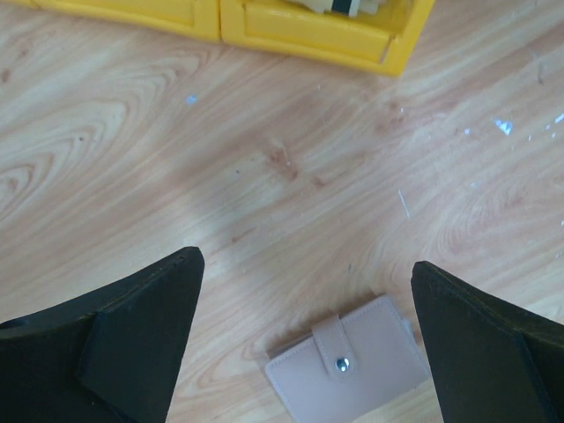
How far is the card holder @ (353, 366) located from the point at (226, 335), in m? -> As the crow flies, the card holder @ (353, 366) to the point at (226, 335) is 0.099 m.
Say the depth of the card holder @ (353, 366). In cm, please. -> The depth of the card holder @ (353, 366) is 26.6 cm.
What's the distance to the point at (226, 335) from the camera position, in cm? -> The point at (226, 335) appears at a camera distance of 29.5 cm.
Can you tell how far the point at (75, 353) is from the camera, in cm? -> The depth of the point at (75, 353) is 7.6 cm.
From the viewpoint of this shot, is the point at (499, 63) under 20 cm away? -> no
